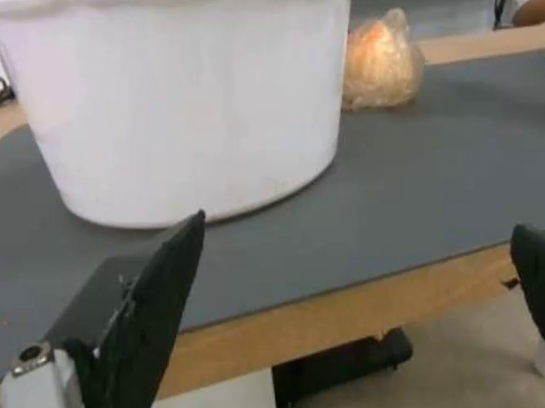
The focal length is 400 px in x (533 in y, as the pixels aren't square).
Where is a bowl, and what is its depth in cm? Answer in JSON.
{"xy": [176, 96], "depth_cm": 21.1}
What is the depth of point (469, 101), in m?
0.437
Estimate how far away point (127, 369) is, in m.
0.090
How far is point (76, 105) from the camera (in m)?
0.215
